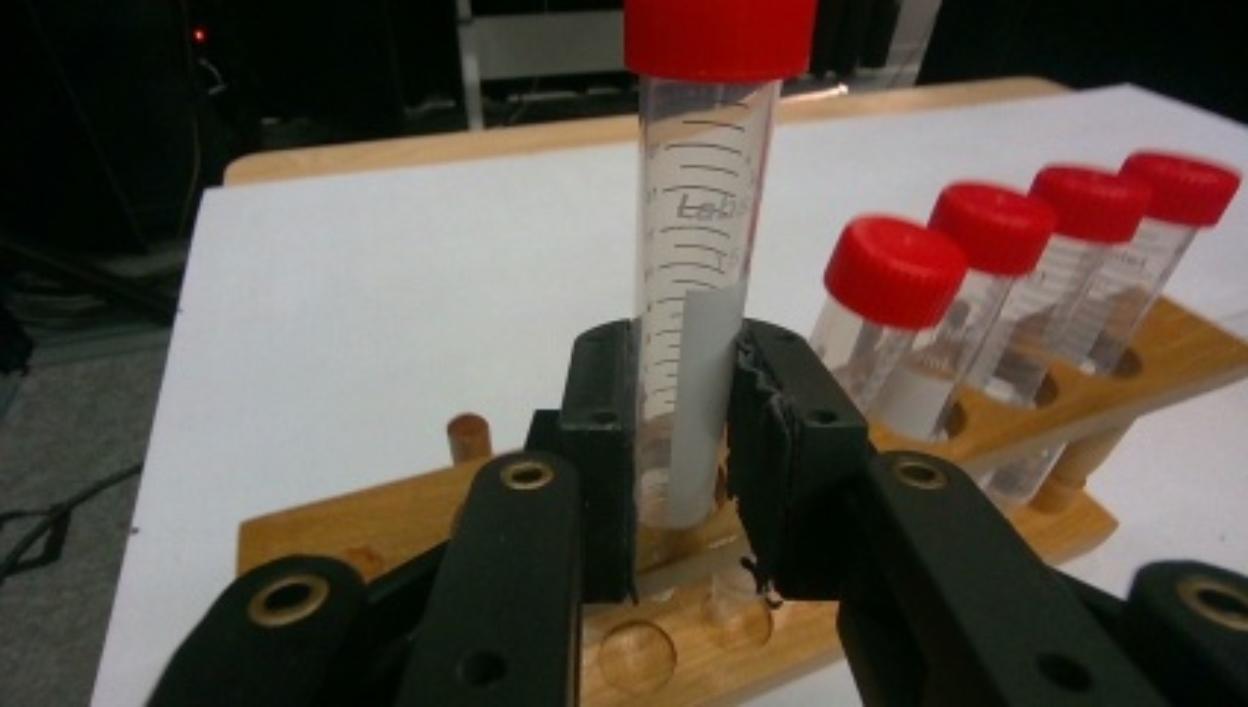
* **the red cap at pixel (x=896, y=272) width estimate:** 0.8 inches
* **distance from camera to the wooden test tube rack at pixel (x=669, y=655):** 6.5 inches
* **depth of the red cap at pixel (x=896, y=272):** 3.8 inches
